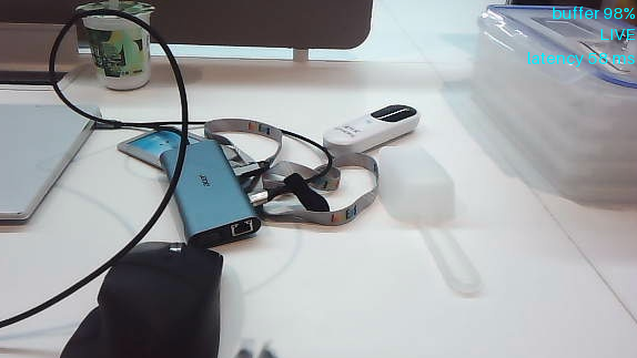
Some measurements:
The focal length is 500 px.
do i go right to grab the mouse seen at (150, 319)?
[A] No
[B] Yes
[A]
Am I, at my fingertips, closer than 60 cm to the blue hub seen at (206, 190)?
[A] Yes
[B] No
[A]
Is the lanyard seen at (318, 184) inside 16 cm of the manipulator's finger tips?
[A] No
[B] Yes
[A]
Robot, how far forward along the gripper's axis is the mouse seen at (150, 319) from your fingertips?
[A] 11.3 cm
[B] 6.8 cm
[A]
